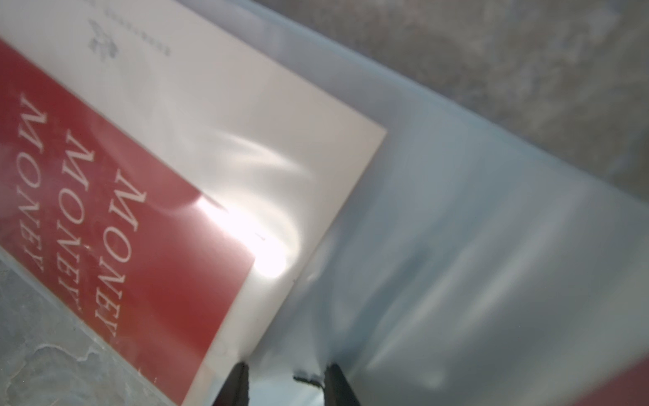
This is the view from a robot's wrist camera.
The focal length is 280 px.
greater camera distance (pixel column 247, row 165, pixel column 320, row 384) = pixel column 320, row 384
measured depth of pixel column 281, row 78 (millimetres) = 72
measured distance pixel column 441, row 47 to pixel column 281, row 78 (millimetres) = 38
